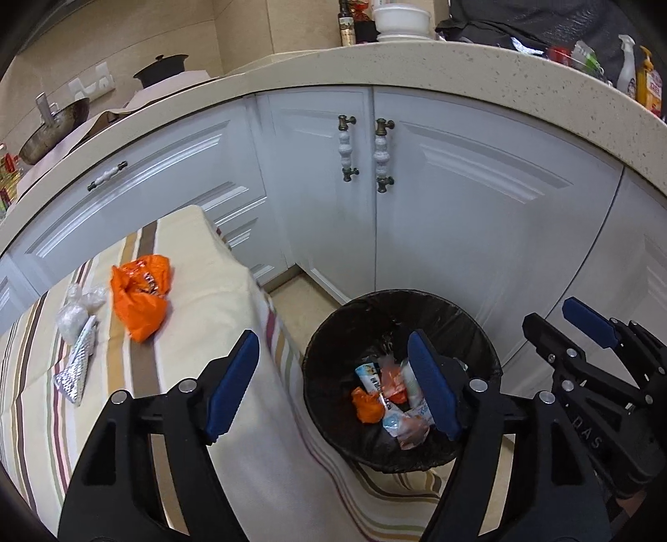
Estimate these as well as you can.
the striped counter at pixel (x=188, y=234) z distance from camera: 0.28 m
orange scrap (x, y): (x=367, y=405)
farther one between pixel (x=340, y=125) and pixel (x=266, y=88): pixel (x=266, y=88)
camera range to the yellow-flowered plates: not found
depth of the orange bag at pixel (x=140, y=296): 0.16 m
